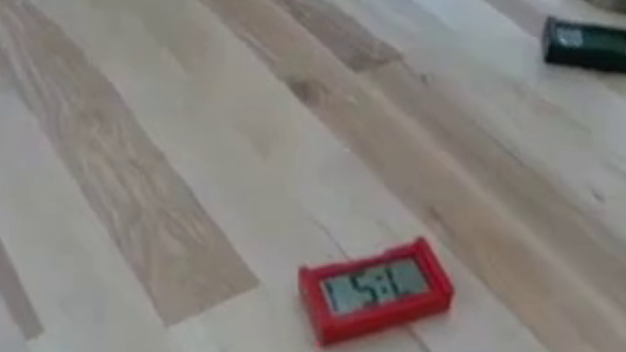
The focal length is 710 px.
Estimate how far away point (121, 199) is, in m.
0.347
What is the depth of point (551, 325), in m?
0.316
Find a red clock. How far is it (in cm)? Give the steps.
Pixel: (372, 294)
Edge pixels: (306, 308), (444, 273)
Span in pixels = sqrt((444 - 306)^2 + (308 - 273)^2) = 142 px
Real span ≈ 6.3 cm
Distance from the camera = focal length * real span / span in pixels = 710 * 6.3 / 142 = 31.5 cm
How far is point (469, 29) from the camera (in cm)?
47.7
